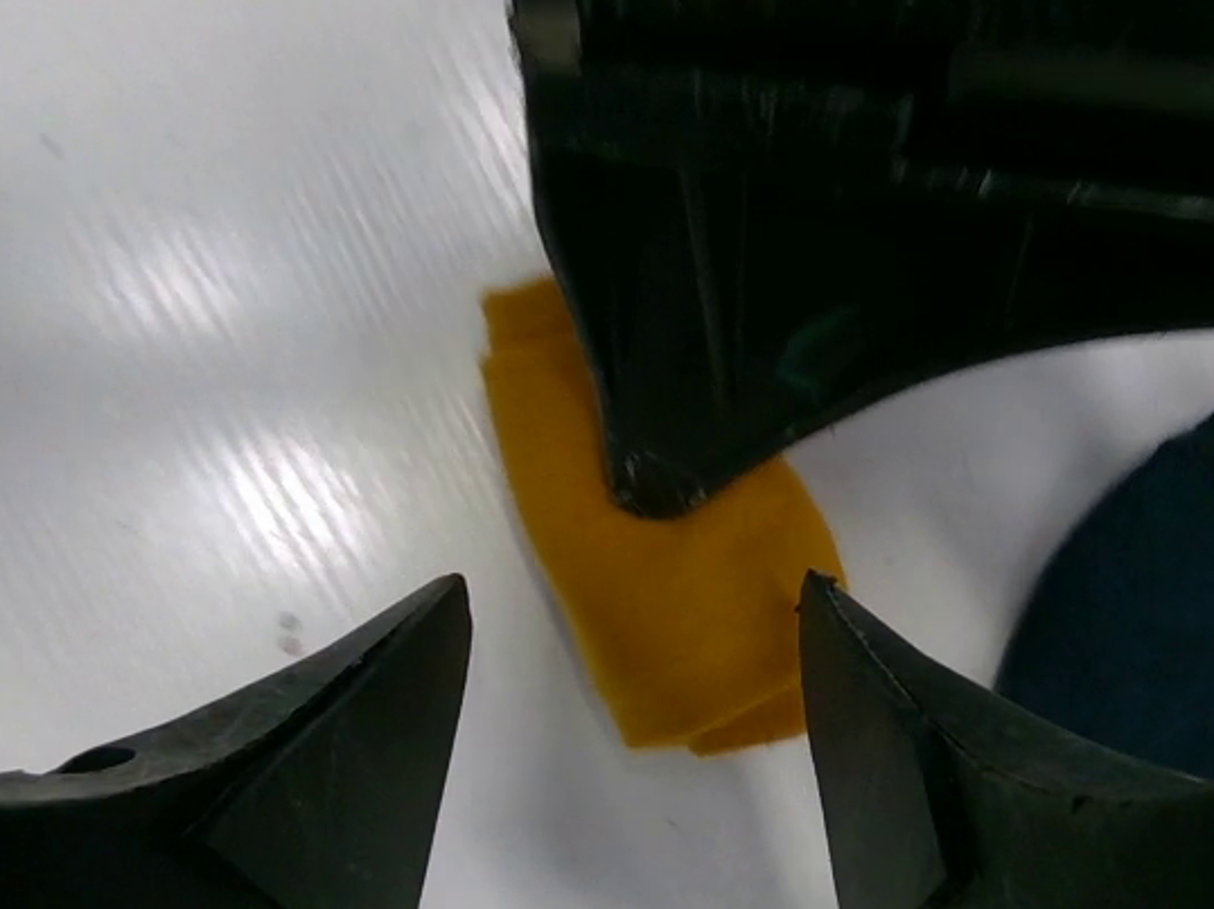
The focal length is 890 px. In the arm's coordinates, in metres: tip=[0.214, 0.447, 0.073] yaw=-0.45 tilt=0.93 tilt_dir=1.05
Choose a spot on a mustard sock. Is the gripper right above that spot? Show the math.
Mustard sock: pixel (680, 605)
Spot straight below the gripper: (623, 590)
Offset right in the picture ≈ 0.011 m
Offset up in the picture ≈ -0.002 m
Picture right, in the arm's axes = (cos(yaw), sin(yaw)) = (cos(-0.45), sin(-0.45)) = (0.900, -0.435)
Picture up, in the arm's axes = (-sin(yaw), cos(yaw)) = (0.435, 0.900)
Move = offset right * picture right + offset up * picture up = 0.011 * (0.900, -0.435) + (-0.002) * (0.435, 0.900) = (0.009, -0.007) m
Target = tip + move = (0.214, 0.447) + (0.009, -0.007) = (0.223, 0.440) m
Length of the move = sqrt(0.009^2 + (-0.007)^2) = 0.011 m
Lined up (within 0.02 m)? 0.011 < 0.02, so yes
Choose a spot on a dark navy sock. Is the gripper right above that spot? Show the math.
Dark navy sock: pixel (1192, 628)
Spot straight below the gripper: (623, 590)
Offset right in the picture ≈ 0.139 m
Offset up in the picture ≈ -0.011 m
Picture right, in the arm's axes = (cos(yaw), sin(yaw)) = (cos(-0.45), sin(-0.45)) = (0.900, -0.435)
Picture up, in the arm's axes = (-sin(yaw), cos(yaw)) = (0.435, 0.900)
Move = offset right * picture right + offset up * picture up = 0.139 * (0.900, -0.435) + (-0.011) * (0.435, 0.900) = (0.120, -0.070) m
Target = tip + move = (0.214, 0.447) + (0.120, -0.070) = (0.334, 0.377) m
Length of the move = sqrt(0.120^2 + (-0.070)^2) = 0.139 m
Lined up (within 0.02 m)? 0.139 >= 0.02, so no
